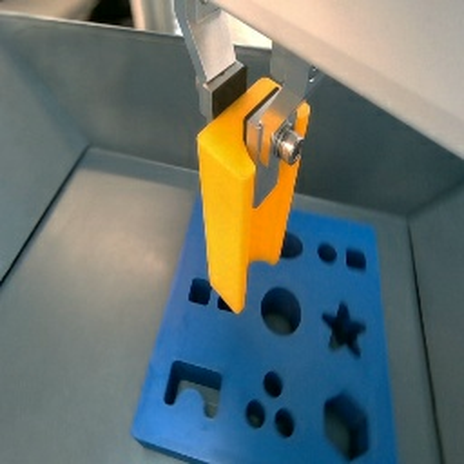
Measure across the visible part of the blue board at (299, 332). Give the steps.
Actual size: about 22.9 cm
Edge pixels: (160, 332), (383, 332)
Size in pixels = 383 - 160 = 223 px
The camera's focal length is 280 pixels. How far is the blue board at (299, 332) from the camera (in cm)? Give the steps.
Depth = focal length * actual size / size in pixels = 280 * 22.9 / 223 = 28.8 cm
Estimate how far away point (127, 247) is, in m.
0.40
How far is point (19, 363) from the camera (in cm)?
32.5
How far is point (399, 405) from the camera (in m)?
0.30
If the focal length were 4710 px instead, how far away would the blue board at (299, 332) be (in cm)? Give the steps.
Depth = focal length * actual size / size in pixels = 4710 * 22.9 / 223 = 483.7 cm
